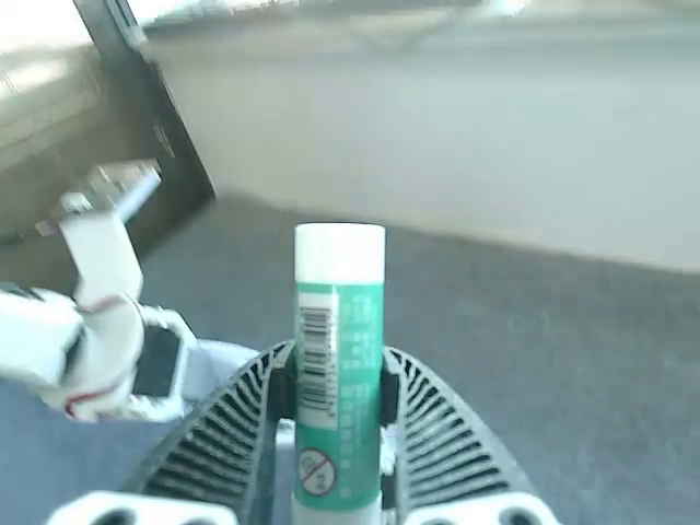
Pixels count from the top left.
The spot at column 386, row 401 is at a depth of 12.1 centimetres.
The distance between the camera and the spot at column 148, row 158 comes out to 78.1 centimetres.
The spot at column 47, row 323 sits 20.1 centimetres from the camera.
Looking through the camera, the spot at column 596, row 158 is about 50.9 centimetres away.
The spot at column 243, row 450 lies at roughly 9.2 centimetres from the camera.
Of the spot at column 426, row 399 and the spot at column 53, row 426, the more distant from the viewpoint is the spot at column 53, row 426.
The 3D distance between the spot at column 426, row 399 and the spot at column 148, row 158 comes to 78.4 centimetres.
